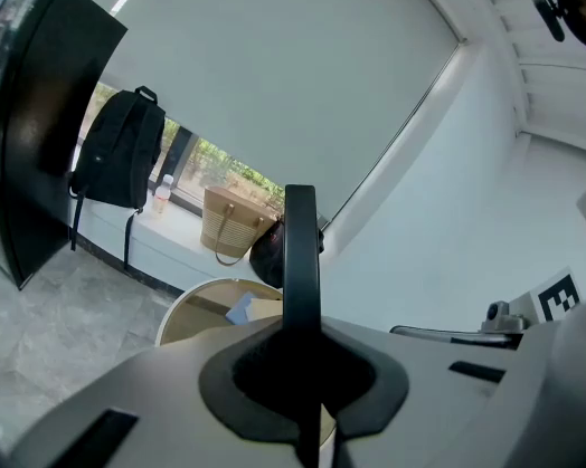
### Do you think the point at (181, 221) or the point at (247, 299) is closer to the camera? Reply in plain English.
Checking the point at (181, 221) against the point at (247, 299), the one with less depth is the point at (247, 299).

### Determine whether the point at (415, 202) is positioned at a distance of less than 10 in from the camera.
no

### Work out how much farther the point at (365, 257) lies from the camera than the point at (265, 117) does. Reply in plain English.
Relative to the camera, the point at (365, 257) is deeper than the point at (265, 117) by 5.9 in.

